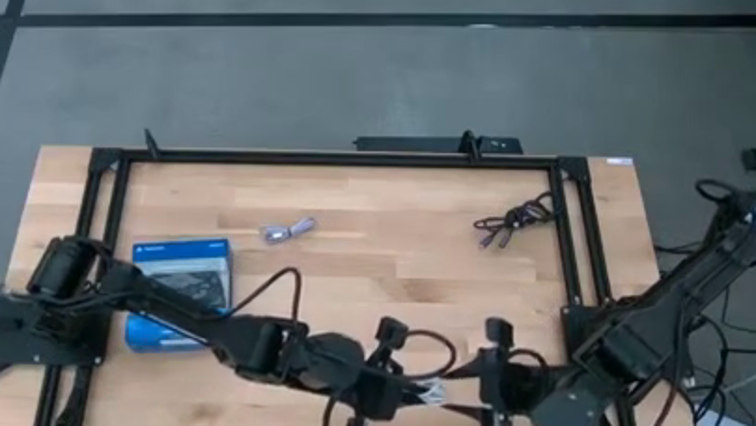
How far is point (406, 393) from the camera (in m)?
0.811
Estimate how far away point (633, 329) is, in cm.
65.7
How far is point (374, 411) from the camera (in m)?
0.706
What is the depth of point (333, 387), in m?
0.747
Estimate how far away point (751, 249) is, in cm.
65.7
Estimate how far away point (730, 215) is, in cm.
70.2
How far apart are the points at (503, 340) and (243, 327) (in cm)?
32.7
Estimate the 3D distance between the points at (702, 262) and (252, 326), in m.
0.521
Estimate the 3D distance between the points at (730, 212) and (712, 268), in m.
0.094
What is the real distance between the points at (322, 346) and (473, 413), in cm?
23.2
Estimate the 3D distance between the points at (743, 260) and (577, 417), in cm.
26.2
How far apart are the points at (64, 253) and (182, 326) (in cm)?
16.1
